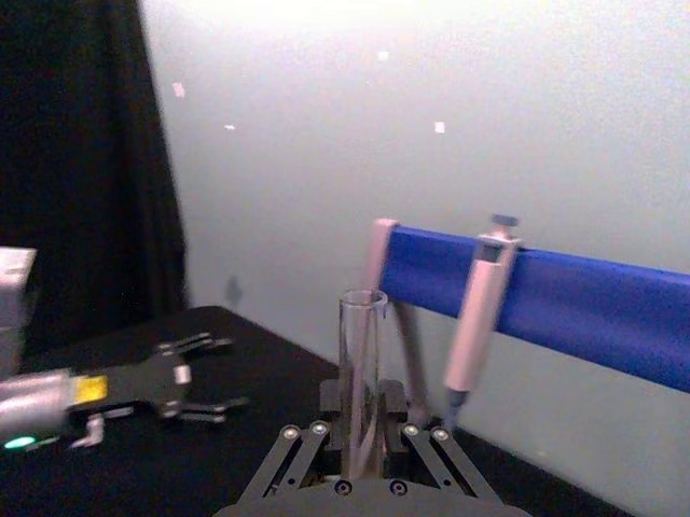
**Nearer to camera: the spot at column 538, row 343, or the spot at column 589, row 235? Use a full sentence.**
Of the spot at column 538, row 343 and the spot at column 589, row 235, nearest the camera position is the spot at column 538, row 343.

**Nearer to camera: the spot at column 262, row 156, or the spot at column 449, row 282? Use a full sentence.**
Of the spot at column 262, row 156 and the spot at column 449, row 282, nearest the camera position is the spot at column 449, row 282.

**Nearer to camera: the spot at column 43, row 225, or the spot at column 346, row 432? Use a full sentence.**
Of the spot at column 43, row 225 and the spot at column 346, row 432, nearest the camera position is the spot at column 346, row 432.

**Depth of the spot at column 317, row 115 from the viewer? Use a full sentence.**
From where the picture was taken, the spot at column 317, row 115 is about 596mm away.

**Estimate the real-world distance between the spot at column 317, row 115 and the spot at column 43, row 225. Use a full sentence.**
distance from the spot at column 317, row 115 to the spot at column 43, row 225 is roughly 614mm

**Could you work out the distance between the spot at column 538, row 343 and the spot at column 449, row 282? Use a full sentence.**
Going straight from the spot at column 538, row 343 to the spot at column 449, row 282 covers 86mm.

**How far apart are the spot at column 262, row 156 and the spot at column 346, row 432 in real space, point to point? Use a full sentence.**
The spot at column 262, row 156 and the spot at column 346, row 432 sit about 627mm from each other.

